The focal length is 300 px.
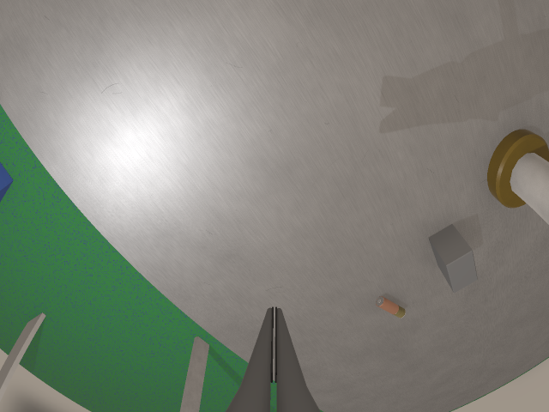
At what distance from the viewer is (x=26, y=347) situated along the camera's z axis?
59.24 inches

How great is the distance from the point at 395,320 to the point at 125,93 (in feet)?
1.416

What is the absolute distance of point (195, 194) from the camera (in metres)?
0.279

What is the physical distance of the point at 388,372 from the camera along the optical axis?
0.470 meters

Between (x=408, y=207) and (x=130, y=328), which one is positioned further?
(x=130, y=328)

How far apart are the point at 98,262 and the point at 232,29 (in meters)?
1.669

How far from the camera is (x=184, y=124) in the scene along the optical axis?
0.244 meters

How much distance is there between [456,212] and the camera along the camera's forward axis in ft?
0.955

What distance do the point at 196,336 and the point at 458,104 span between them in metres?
1.956

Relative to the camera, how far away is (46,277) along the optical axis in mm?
1577

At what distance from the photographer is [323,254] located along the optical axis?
317mm

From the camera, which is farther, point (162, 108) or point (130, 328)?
point (130, 328)

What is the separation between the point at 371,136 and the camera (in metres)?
0.251

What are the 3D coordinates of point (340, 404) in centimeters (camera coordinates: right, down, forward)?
(14.4, 43.2, 54.1)

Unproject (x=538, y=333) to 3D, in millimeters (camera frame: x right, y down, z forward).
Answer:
(624, 301, 466)

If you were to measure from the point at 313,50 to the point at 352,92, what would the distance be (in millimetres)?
47

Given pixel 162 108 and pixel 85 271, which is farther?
pixel 85 271
